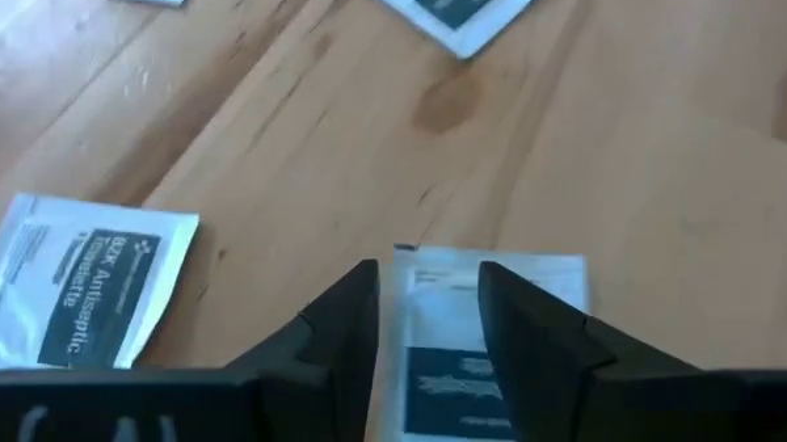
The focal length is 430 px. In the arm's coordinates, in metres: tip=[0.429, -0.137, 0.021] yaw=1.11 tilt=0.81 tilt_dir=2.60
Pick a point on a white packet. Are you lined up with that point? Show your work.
White packet: pixel (76, 273)
Where the gripper would land, going straight down: (429, 294)
Error right in the picture ≈ -0.099 m
Error up in the picture ≈ 0.004 m
Picture right, in the arm's axes = (cos(yaw), sin(yaw)) = (cos(1.11), sin(1.11)) = (0.445, 0.896)
Picture up, in the arm's axes = (-sin(yaw), cos(yaw)) = (-0.896, 0.445)
Move = error right × picture right + error up × picture up = -0.099 × (0.445, 0.896) + 0.004 × (-0.896, 0.445) = (-0.048, -0.087) m
Goal = tip + move = (0.429, -0.137) + (-0.048, -0.087) = (0.381, -0.224) m
Length of the move = √((-0.048)² + (-0.087)²) = 0.099 m
Lined up (within 0.02 m)? 0.099 ≥ 0.02, so no
